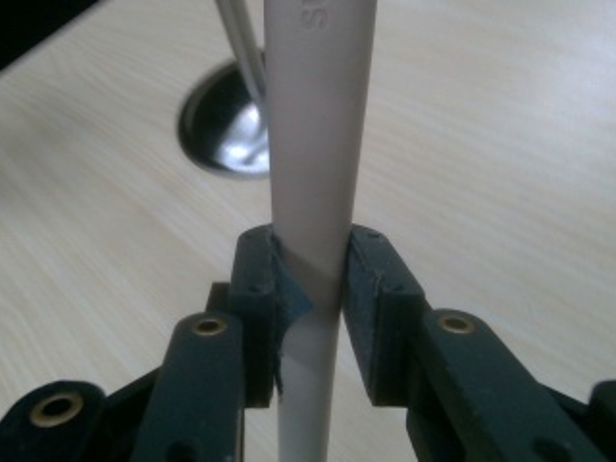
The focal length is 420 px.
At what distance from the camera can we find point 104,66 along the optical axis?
403 millimetres

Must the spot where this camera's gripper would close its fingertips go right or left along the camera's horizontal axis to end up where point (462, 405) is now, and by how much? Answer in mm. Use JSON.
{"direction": "right", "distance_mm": 21}

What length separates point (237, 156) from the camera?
1.010 ft

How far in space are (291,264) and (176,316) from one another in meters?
0.191

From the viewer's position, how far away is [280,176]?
0.077m

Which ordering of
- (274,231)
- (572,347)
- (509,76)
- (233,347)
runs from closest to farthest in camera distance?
(233,347) < (274,231) < (572,347) < (509,76)

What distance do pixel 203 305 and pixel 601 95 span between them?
0.297m

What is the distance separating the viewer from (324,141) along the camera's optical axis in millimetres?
73

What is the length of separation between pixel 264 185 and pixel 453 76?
166 mm

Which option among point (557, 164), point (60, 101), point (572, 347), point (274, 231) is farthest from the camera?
point (60, 101)

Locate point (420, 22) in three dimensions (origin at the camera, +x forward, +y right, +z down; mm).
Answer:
(364, 95, -178)

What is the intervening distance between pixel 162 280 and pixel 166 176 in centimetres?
8.9

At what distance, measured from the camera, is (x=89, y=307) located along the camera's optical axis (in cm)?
26.5

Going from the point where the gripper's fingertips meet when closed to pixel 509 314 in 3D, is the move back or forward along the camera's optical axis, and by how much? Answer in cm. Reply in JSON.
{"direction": "forward", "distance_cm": 11.7}

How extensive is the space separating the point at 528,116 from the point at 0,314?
38.7 centimetres

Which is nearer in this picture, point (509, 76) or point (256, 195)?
point (256, 195)

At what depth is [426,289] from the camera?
0.793ft

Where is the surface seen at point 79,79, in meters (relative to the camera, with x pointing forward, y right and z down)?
(0.398, -0.229, -0.152)

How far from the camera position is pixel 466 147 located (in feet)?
0.950

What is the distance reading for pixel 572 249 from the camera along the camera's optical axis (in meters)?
0.244

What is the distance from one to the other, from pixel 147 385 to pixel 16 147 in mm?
398

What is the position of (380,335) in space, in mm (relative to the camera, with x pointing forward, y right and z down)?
(76, 13, 19)

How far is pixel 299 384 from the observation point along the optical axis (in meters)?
0.094

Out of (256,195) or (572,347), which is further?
(256,195)

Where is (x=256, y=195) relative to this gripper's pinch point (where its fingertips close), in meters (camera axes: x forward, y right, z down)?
(0.180, -0.035, -0.031)

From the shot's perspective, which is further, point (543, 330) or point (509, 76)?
point (509, 76)

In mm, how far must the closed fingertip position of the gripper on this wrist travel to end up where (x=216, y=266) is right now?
167
